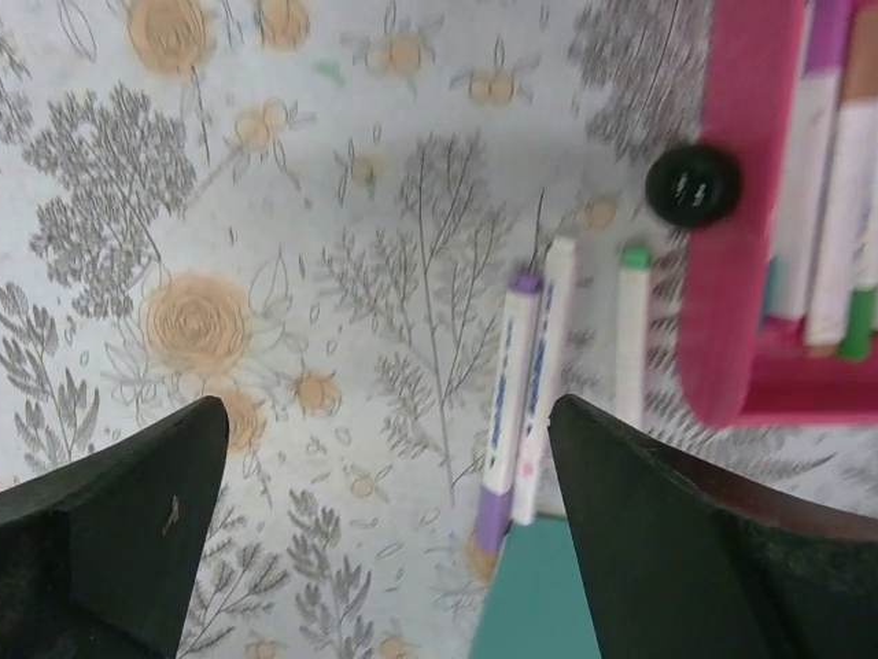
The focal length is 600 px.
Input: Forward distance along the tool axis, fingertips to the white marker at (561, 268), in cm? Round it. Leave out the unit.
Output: 8
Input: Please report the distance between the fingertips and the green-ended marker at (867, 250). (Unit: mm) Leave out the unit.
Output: 196
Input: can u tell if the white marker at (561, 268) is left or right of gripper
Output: right
